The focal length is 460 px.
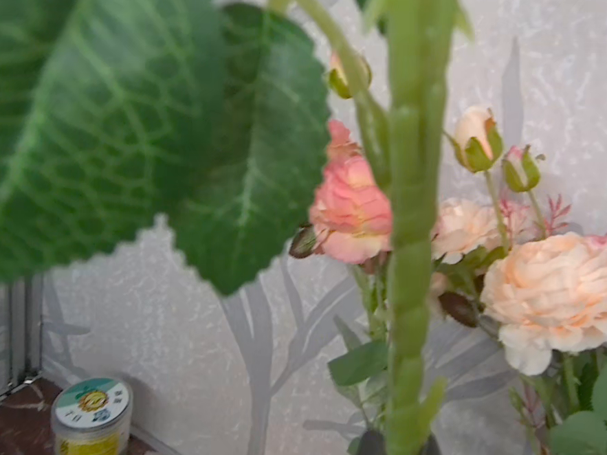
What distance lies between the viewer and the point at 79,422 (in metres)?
0.62

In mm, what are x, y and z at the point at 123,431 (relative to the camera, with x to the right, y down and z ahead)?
(-212, 231, 651)

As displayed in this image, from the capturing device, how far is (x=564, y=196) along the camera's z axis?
37.7 cm

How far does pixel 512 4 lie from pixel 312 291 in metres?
0.35

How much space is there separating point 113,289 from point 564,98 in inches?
24.19

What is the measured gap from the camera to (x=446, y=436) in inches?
19.95

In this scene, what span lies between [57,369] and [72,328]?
0.09 metres

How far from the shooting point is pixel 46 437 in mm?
708

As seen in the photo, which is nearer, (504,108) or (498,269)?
(498,269)

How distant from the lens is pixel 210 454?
2.271 ft

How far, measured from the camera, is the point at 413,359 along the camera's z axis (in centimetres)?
8.0

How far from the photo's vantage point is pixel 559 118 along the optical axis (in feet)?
1.18

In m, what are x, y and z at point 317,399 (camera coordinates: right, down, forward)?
(0.023, 0.190, 0.582)

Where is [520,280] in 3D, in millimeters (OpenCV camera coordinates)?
(109, 25, 220)

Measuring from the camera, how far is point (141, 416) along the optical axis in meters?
0.74

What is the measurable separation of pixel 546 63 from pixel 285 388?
45.6cm

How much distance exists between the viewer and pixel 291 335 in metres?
0.58

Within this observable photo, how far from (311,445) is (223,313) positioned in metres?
0.19

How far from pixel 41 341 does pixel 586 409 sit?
791mm
